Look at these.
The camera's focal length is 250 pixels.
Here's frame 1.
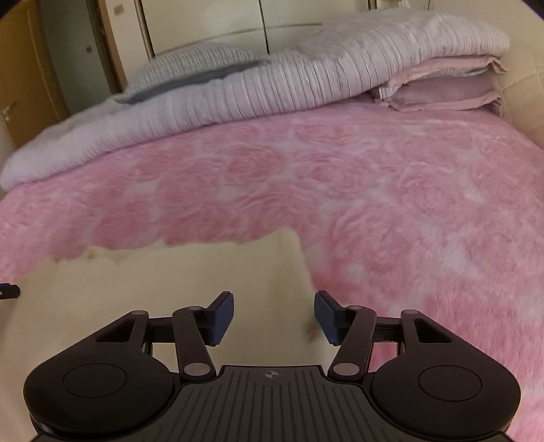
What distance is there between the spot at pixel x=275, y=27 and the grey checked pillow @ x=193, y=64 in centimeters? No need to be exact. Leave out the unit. 108
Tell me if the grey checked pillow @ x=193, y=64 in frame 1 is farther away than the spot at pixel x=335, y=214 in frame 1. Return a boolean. true
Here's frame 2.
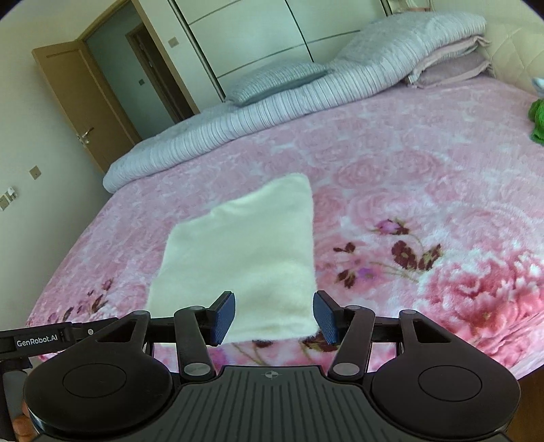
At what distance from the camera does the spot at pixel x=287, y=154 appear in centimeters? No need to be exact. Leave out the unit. 63
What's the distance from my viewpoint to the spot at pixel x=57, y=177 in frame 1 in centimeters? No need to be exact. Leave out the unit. 53
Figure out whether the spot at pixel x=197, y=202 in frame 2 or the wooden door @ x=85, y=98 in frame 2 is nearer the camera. spot at pixel x=197, y=202 in frame 2
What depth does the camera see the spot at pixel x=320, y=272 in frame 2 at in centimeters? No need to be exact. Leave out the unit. 29
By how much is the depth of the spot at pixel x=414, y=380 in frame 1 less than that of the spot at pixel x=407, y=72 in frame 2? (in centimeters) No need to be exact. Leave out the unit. 56
